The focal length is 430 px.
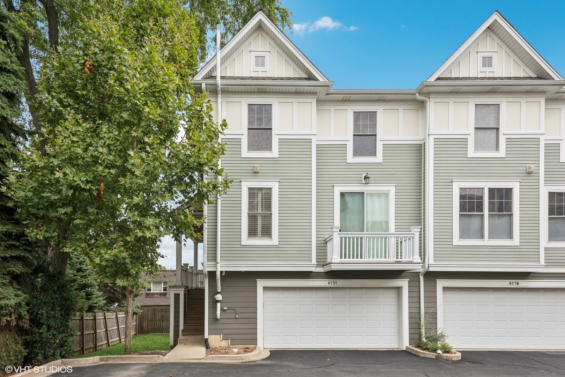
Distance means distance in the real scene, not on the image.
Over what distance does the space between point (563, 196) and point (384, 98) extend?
20.6 feet

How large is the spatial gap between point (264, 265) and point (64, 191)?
18.6 ft

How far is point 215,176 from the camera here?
38.0 feet

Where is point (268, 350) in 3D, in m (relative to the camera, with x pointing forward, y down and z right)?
(12.20, 4.61, -0.41)

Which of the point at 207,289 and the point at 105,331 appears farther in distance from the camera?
the point at 105,331

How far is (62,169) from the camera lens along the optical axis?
30.7 ft

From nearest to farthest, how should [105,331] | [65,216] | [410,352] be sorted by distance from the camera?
[65,216], [410,352], [105,331]

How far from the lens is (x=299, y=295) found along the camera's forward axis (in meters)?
12.9

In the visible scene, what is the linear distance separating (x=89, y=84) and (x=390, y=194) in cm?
884

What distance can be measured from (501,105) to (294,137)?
20.5ft

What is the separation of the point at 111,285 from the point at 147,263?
11797 mm

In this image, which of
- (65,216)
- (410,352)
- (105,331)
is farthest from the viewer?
(105,331)

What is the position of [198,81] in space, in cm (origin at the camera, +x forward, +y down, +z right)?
(1233, -306, -241)

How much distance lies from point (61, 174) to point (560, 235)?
45.1ft

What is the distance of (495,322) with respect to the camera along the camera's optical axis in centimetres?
1286

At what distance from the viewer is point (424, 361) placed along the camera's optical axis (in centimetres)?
1105

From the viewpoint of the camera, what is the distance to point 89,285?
56.1 ft

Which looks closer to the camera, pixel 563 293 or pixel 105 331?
pixel 563 293

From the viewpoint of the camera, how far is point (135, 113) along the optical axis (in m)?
10.3

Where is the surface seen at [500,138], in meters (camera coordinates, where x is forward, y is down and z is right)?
(12.78, -1.50, 6.49)

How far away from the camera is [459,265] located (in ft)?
40.9

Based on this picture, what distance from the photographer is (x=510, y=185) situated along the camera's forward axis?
41.6 ft

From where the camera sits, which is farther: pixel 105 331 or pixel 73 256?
pixel 105 331
